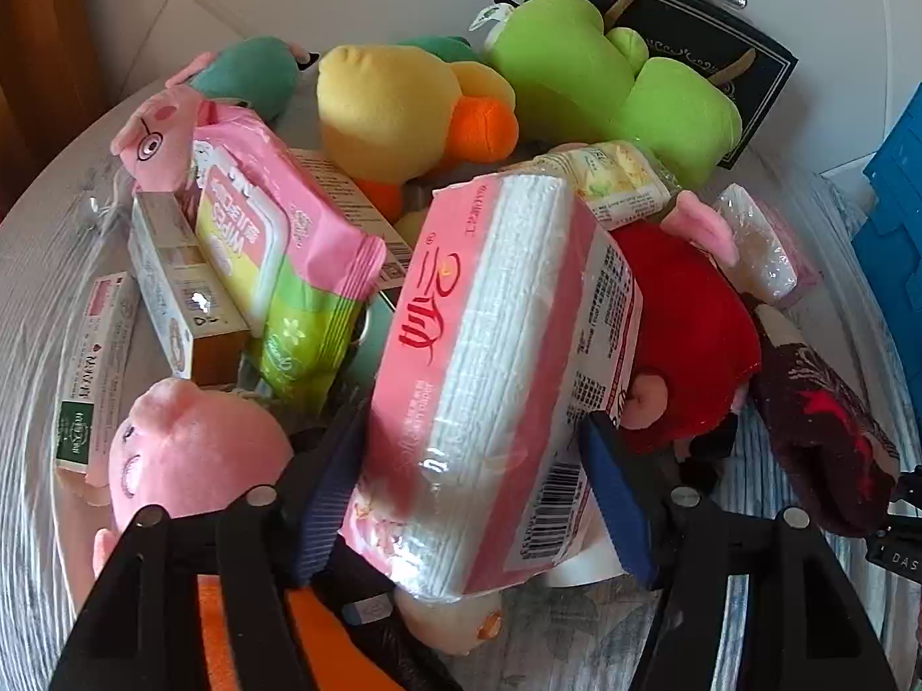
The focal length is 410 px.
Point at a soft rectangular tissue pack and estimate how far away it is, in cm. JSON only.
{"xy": [514, 327], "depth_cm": 9.5}
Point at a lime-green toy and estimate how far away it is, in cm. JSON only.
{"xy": [584, 84], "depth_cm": 23.8}
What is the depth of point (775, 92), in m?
0.31
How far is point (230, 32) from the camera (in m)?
0.36
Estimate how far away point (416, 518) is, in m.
0.09
